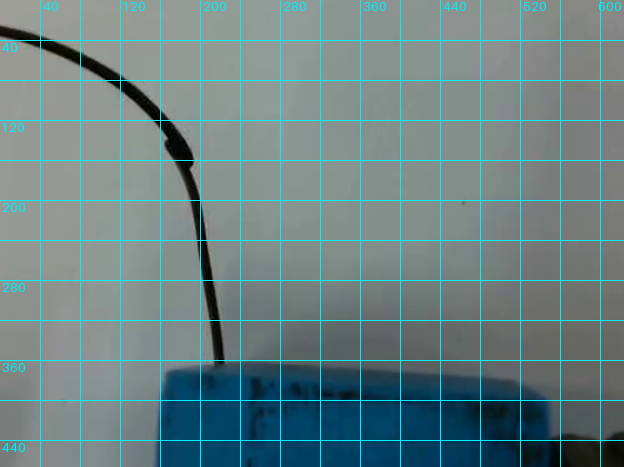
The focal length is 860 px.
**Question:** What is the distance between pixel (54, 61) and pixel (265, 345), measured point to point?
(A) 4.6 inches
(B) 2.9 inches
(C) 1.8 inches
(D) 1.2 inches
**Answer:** (B)

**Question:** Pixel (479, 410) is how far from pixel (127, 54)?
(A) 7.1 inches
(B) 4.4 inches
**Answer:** (B)

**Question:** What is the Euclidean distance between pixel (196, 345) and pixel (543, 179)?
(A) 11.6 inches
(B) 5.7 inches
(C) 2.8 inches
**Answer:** (C)

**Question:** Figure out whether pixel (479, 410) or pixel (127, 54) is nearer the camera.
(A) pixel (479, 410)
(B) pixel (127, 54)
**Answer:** (A)

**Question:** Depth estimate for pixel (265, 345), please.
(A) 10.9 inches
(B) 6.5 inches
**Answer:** (B)

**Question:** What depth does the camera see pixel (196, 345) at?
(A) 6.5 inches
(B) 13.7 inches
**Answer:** (A)

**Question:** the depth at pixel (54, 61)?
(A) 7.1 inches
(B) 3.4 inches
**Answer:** (A)

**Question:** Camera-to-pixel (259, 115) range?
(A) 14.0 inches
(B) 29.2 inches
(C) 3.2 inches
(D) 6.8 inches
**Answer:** (D)

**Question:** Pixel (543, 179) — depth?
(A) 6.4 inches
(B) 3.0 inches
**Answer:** (A)

